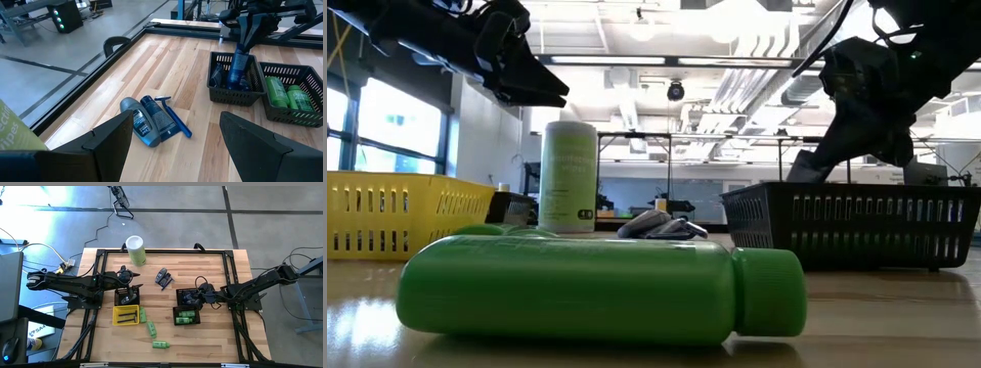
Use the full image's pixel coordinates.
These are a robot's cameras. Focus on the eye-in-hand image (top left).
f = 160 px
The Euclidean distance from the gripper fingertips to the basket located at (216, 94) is 260 mm.
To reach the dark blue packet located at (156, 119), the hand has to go left.
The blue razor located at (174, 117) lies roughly 229 mm from the fingertips.
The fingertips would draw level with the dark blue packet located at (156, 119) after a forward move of 191 mm.
